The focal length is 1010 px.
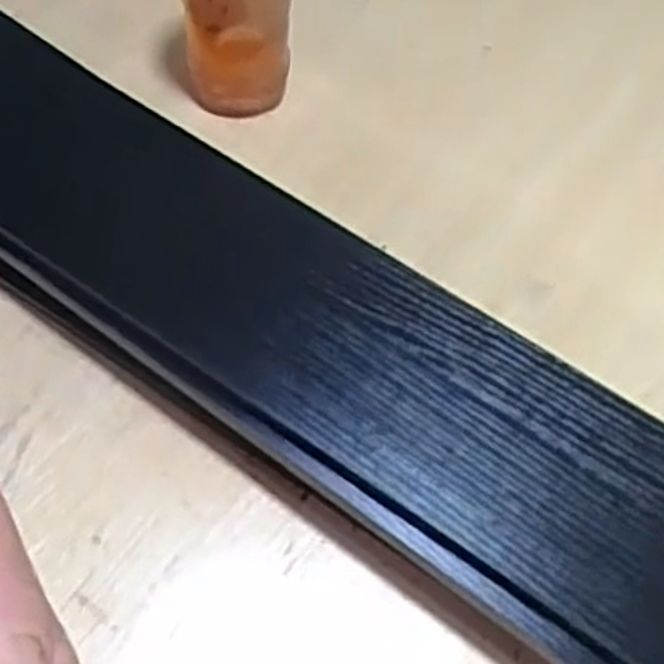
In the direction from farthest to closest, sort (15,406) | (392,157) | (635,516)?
(392,157) > (15,406) > (635,516)

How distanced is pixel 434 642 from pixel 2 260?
32.0cm

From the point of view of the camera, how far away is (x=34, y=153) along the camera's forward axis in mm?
601

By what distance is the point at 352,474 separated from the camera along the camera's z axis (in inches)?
20.05

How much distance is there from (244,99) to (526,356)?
0.893ft

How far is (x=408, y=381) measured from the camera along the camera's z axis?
1.744ft

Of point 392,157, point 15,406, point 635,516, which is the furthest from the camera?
point 392,157

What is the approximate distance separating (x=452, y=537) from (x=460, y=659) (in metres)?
0.071

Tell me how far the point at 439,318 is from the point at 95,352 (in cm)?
20.3

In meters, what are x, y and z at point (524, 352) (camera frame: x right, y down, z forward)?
(0.104, 0.011, 0.544)

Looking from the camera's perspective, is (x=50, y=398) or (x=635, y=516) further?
(x=50, y=398)

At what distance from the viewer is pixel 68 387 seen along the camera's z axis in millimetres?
586

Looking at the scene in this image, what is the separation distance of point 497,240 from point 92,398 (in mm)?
275

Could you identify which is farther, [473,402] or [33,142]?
[33,142]

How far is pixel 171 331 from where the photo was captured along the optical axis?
543mm

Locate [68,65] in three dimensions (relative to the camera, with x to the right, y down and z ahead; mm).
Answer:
(-172, -174, 647)

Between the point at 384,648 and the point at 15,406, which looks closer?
the point at 384,648

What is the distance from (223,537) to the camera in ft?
1.780

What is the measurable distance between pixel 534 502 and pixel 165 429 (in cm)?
20.9

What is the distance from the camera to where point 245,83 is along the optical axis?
648 millimetres

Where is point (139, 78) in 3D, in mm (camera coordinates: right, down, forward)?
(-137, -181, 708)

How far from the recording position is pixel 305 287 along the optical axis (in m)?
0.567

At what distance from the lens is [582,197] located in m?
0.680
